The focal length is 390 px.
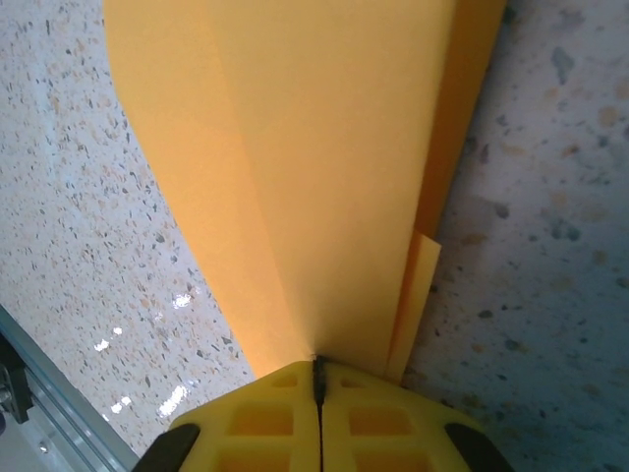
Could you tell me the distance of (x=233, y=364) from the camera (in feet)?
0.382

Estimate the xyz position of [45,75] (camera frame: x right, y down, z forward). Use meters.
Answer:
(-0.094, -0.057, 0.132)

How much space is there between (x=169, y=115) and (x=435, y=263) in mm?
75

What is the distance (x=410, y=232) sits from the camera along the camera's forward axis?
0.067 metres

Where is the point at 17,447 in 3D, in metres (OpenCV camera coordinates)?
(-0.285, 0.198, 0.364)

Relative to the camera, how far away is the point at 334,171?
7.1 centimetres

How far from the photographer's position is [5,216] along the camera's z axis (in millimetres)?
204

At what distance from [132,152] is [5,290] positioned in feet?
0.678

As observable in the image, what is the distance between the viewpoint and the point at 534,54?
51 millimetres

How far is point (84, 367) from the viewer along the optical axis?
200mm

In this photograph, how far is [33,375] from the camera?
0.270 m

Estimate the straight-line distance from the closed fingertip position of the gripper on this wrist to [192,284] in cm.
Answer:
5.0

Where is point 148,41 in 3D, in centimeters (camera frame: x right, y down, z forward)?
(-4.1, -4.9, 9.3)

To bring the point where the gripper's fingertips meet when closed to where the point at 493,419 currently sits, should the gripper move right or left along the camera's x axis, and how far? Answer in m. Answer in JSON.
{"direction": "right", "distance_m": 0.032}

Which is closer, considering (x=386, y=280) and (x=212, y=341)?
(x=386, y=280)

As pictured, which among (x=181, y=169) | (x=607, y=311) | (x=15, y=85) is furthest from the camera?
(x=15, y=85)

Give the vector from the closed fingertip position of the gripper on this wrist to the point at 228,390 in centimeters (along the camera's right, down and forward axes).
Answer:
(-2.9, 1.4, 3.0)

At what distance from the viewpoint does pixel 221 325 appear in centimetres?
11.4

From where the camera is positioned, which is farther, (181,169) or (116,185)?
(116,185)

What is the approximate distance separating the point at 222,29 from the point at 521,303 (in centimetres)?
7.6

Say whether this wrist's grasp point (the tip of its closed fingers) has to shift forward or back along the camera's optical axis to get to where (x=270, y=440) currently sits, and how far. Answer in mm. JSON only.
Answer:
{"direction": "back", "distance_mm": 34}

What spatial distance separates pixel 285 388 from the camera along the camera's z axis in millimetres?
76

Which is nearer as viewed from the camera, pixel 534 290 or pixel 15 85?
pixel 534 290

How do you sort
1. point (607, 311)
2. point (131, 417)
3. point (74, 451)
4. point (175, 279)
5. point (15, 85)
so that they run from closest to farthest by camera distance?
1. point (607, 311)
2. point (175, 279)
3. point (15, 85)
4. point (131, 417)
5. point (74, 451)

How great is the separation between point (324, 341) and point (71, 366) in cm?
19.3

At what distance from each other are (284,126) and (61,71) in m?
0.098

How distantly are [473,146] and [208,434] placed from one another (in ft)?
0.202
